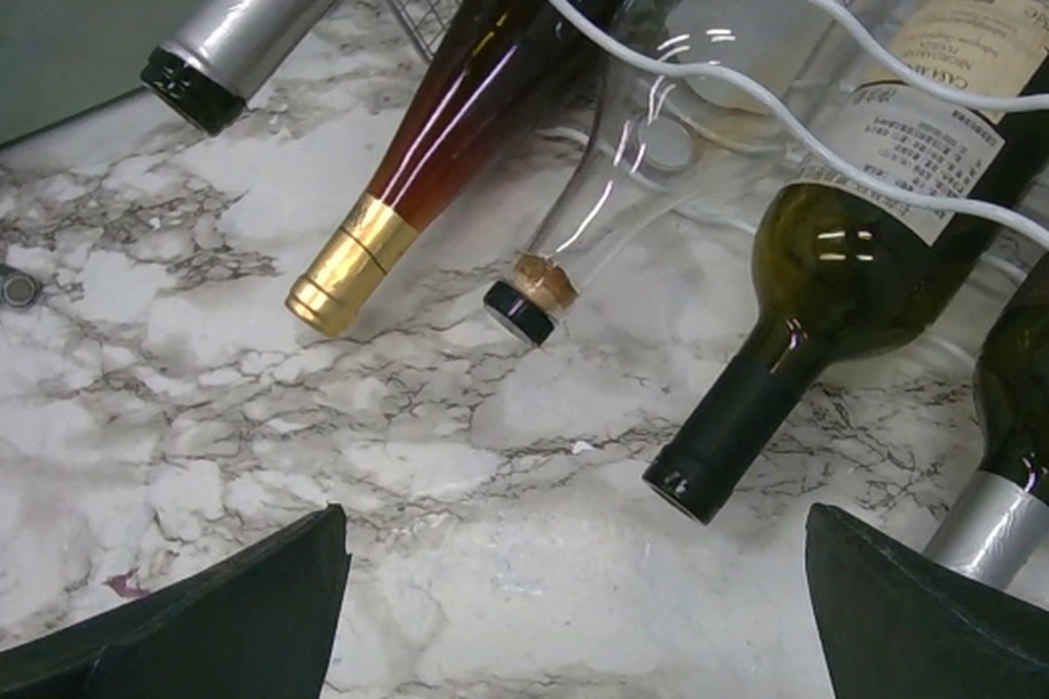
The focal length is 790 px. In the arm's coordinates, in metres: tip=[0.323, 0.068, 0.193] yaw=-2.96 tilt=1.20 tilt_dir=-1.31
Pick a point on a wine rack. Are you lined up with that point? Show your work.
Wine rack: at (422, 0)
Where the gripper would land, going straight down: (688, 608)
Offset right in the picture ≈ -0.129 m
Offset up in the picture ≈ 0.333 m
Picture right, in the arm's axes = (cos(yaw), sin(yaw)) = (cos(-2.96), sin(-2.96)) = (-0.984, -0.181)
Picture up, in the arm's axes = (-sin(yaw), cos(yaw)) = (0.181, -0.984)
Move = offset right · picture right + offset up · picture up = -0.129 · (-0.984, -0.181) + 0.333 · (0.181, -0.984) = (0.187, -0.304) m
Goal = tip + move = (0.323, 0.068) + (0.187, -0.304) = (0.510, -0.236) m
Distance to move = √(0.187² + (-0.304)²) = 0.357 m
Lined up (within 0.02 m)? 0.357 ≥ 0.02, so no
